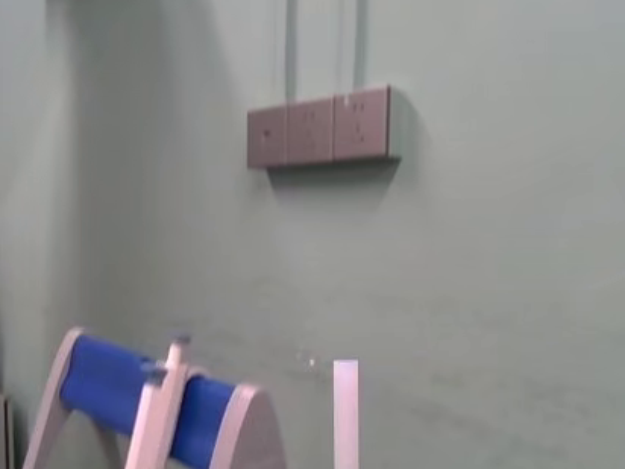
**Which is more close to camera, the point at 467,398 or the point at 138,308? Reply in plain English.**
The point at 467,398 is nearer.

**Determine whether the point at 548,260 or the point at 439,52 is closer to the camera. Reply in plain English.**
The point at 548,260, by the look of it.

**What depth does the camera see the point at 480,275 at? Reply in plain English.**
Looks like 0.705 m.

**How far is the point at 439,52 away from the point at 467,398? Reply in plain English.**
Just about 0.423 m.

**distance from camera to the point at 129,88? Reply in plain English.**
1.216 m, roughly.

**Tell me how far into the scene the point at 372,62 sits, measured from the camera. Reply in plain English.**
Depth: 0.819 m.

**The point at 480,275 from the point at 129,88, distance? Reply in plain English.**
About 0.831 m.

